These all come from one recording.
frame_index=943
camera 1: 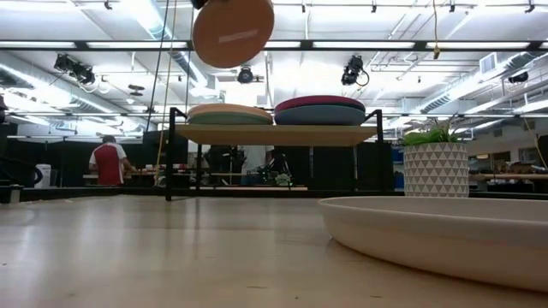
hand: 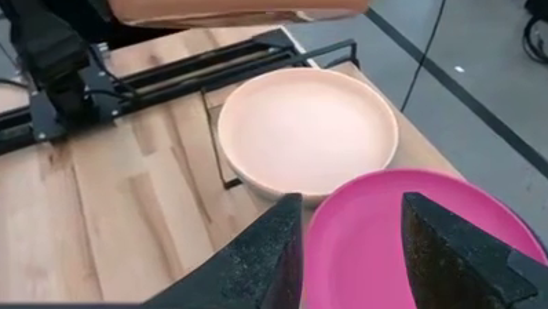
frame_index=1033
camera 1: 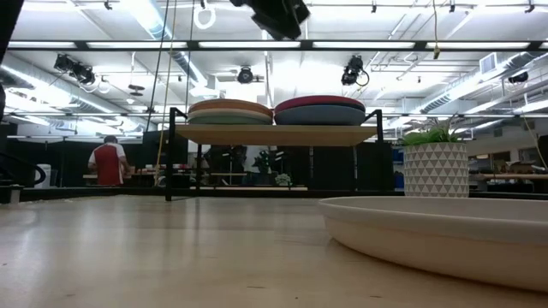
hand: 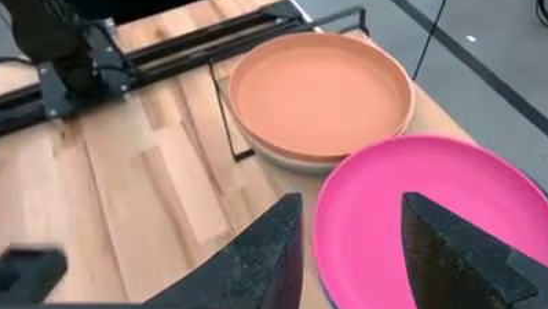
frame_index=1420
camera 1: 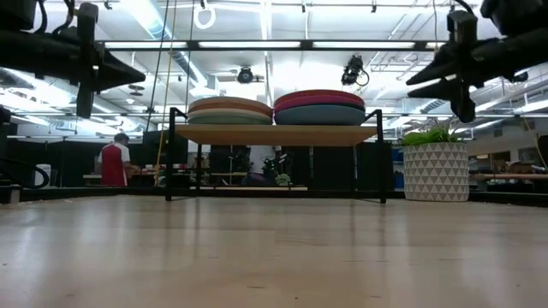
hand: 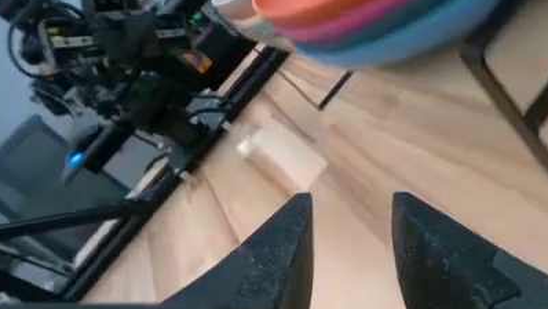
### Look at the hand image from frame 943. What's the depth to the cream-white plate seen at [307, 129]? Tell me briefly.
It's about 50.3 cm away.

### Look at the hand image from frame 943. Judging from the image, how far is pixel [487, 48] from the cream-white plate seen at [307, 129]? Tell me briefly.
About 203.0 cm apart.

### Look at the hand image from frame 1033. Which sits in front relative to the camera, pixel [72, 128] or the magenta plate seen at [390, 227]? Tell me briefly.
The magenta plate seen at [390, 227] is closer.

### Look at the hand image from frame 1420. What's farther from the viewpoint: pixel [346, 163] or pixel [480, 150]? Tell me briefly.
Pixel [346, 163] is further.

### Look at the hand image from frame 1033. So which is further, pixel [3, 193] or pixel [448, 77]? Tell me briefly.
I'd go with pixel [448, 77].

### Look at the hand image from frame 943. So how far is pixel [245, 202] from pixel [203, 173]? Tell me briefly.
Close to 8.4 cm.

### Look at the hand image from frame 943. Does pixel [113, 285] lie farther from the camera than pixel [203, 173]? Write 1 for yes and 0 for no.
0

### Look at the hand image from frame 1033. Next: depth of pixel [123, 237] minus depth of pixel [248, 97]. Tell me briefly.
Around 11.2 cm, I think.

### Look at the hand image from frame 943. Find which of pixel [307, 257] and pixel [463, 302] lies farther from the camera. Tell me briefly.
Pixel [307, 257] is farther.

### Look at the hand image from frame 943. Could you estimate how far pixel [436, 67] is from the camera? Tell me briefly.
Pixel [436, 67] sits about 207.9 cm away.

